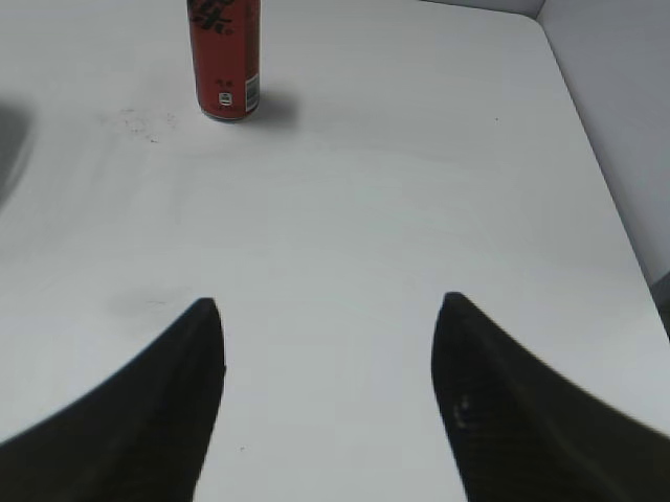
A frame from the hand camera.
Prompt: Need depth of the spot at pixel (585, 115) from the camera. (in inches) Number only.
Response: 20.9

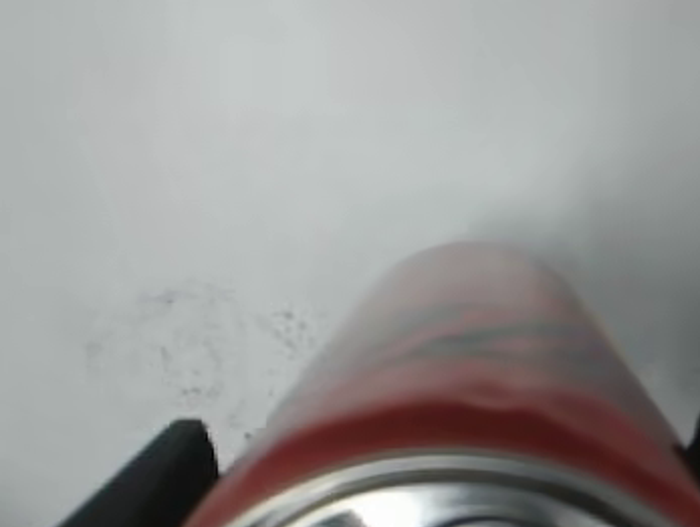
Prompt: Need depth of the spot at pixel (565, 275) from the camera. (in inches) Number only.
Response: 9.8

